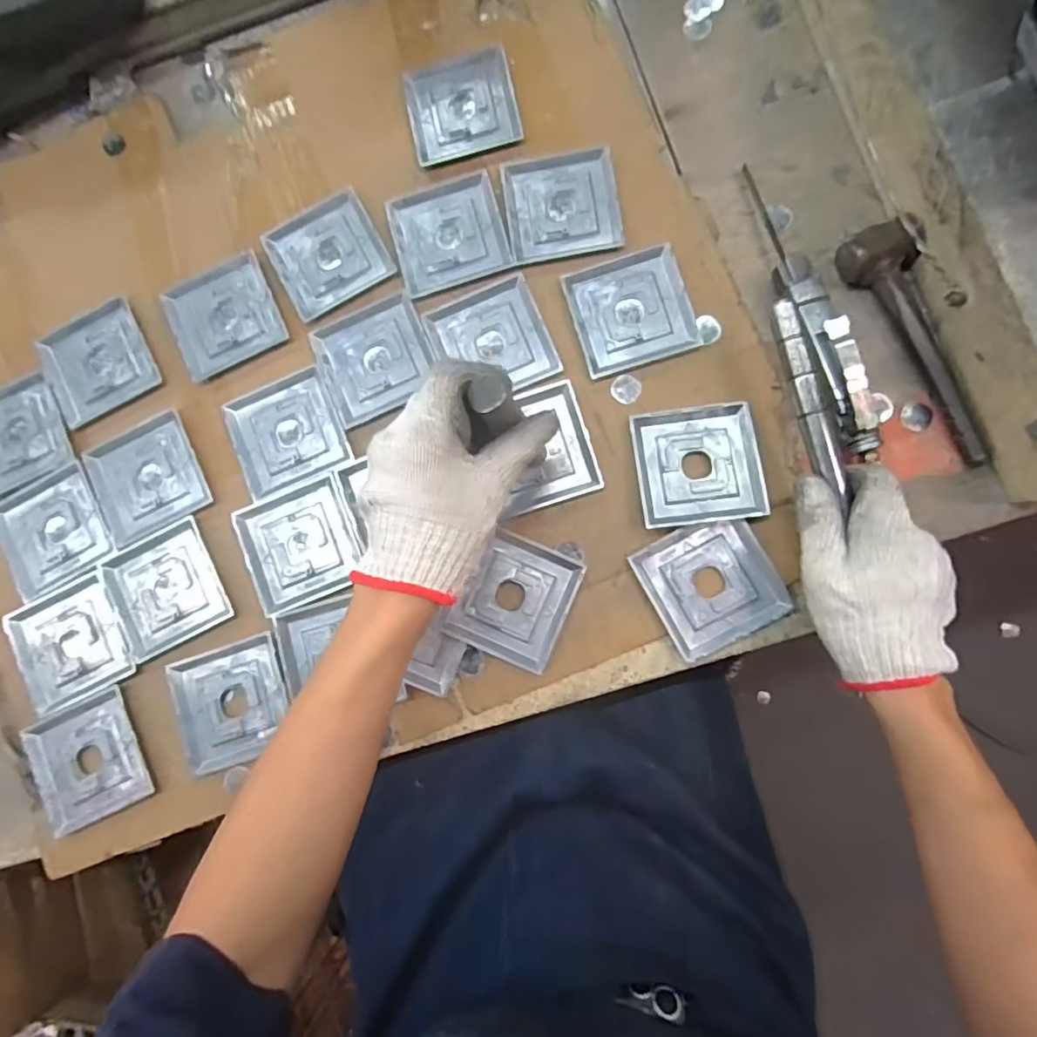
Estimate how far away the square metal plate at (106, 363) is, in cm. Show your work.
Edge pixels: (50, 386), (145, 337)
Real size ~ 9.2 cm
Size in pixels = sqrt((145 - 50)**2 + (386 - 337)**2) = 107 px
Focal length ~ 570 px
Depth = focal length * real size / size in pixels = 570 * 9.2 / 107 = 49.0 cm
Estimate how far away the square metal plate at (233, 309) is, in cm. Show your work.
Edge pixels: (175, 342), (272, 293)
Real size ~ 9.3 cm
Size in pixels = sqrt((272 - 175)**2 + (342 - 293)**2) = 109 px
Depth = focal length * real size / size in pixels = 570 * 9.3 / 109 = 48.6 cm
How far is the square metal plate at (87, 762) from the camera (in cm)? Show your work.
Edge pixels: (62, 710), (103, 820)
Real size ~ 9.6 cm
Size in pixels = sqrt((103 - 62)**2 + (820 - 710)**2) = 117 px
Depth = focal length * real size / size in pixels = 570 * 9.6 / 117 = 46.8 cm
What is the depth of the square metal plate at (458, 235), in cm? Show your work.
Edge pixels: (396, 252), (502, 218)
Real size ~ 9.4 cm
Size in pixels = sqrt((502 - 396)**2 + (252 - 218)**2) = 111 px
Depth = focal length * real size / size in pixels = 570 * 9.4 / 111 = 48.3 cm
